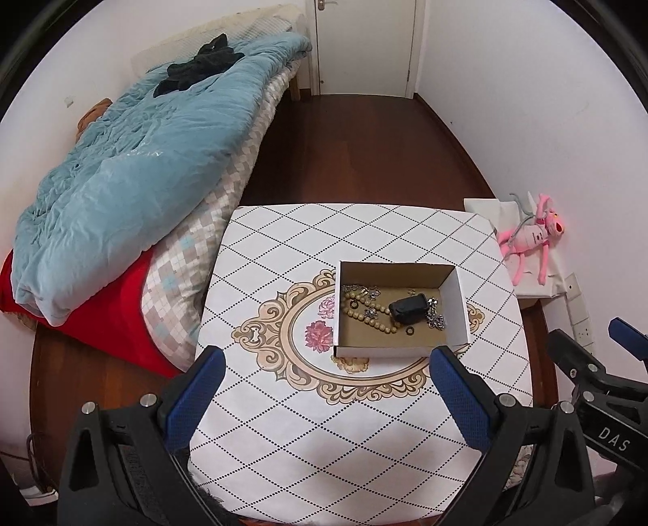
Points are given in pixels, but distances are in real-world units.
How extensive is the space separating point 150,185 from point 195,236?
0.460 ft

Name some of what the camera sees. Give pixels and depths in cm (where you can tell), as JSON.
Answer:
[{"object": "silver chain", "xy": [435, 319]}, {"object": "small dark ring", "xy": [409, 331]}, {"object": "black band", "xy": [407, 308]}, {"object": "blue quilt", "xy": [121, 170]}, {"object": "open cardboard box", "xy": [399, 352], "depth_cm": 30.1}, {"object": "tabletop", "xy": [283, 424], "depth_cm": 29.6}]

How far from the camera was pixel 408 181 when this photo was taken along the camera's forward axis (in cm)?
118.5

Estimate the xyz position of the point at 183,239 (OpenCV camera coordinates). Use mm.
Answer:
(-276, -68, 425)

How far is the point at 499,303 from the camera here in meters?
0.369

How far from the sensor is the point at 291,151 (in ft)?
4.356

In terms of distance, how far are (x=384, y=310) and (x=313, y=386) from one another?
15.4cm

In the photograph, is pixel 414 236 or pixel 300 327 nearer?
pixel 300 327

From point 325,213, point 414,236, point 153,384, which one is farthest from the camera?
point 153,384

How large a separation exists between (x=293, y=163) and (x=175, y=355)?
1.175 metres

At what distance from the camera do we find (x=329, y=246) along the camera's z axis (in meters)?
0.436

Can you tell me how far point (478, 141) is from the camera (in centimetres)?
104.7

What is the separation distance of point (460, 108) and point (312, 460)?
1.778m

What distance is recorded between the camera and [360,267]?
0.345 metres

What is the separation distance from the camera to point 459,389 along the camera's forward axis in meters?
0.079

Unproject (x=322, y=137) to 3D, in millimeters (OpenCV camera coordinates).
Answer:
(-16, -861, 1395)

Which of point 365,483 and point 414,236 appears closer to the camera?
point 365,483

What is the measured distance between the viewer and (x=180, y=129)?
415mm
